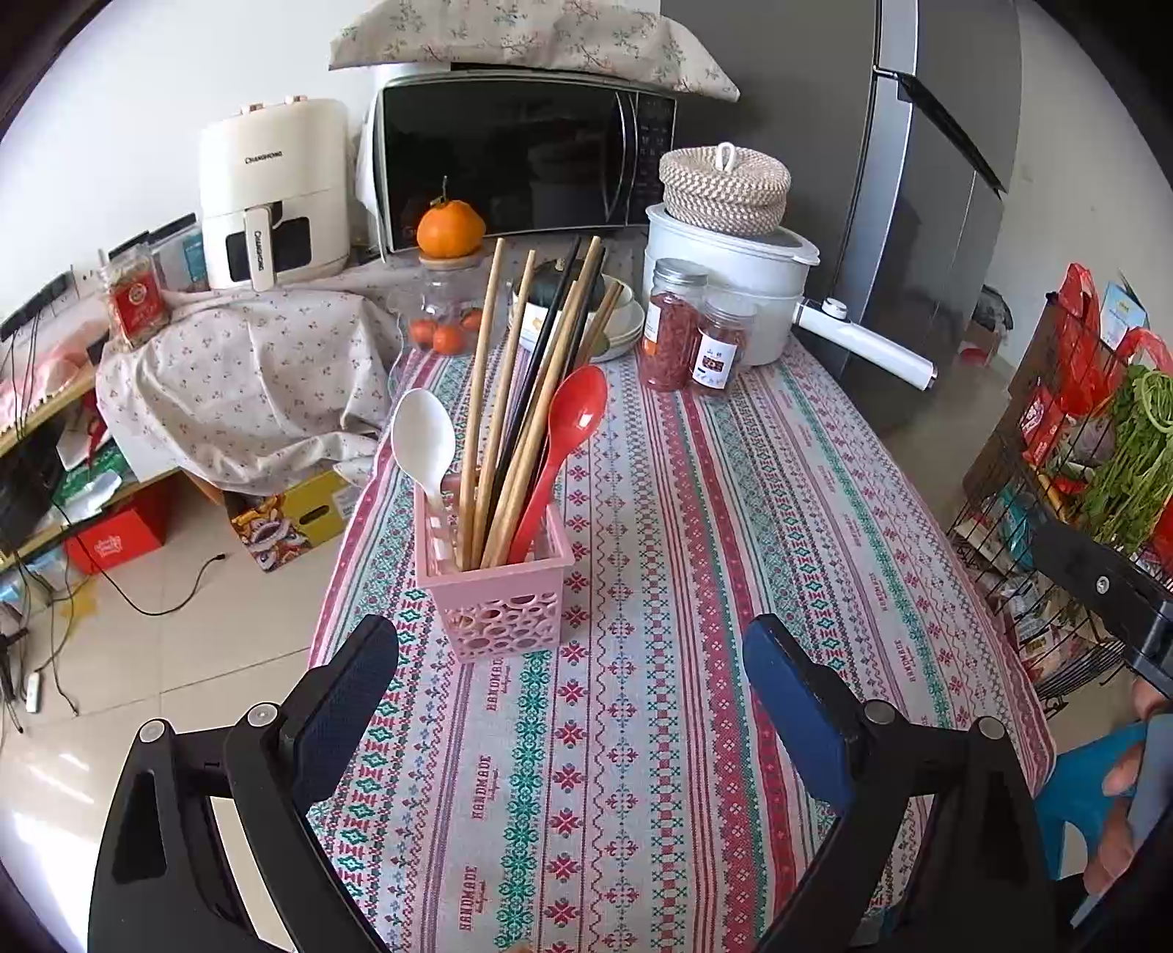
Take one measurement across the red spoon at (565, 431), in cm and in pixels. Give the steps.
True span ≈ 10.5 cm
Endpoints: (512, 539), (598, 367)
Span in pixels = √((598 − 512)² + (539 − 367)²) = 192 px
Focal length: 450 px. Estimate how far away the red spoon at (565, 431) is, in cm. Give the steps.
Distance = focal length × true span ÷ span in pixels = 450 × 10.5 ÷ 192 = 24.6 cm
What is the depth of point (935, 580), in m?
0.322
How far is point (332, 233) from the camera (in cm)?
50.6
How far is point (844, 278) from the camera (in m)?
0.575
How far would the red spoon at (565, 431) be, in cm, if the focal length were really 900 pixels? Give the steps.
Distance = focal length × true span ÷ span in pixels = 900 × 10.5 ÷ 192 = 49.2 cm
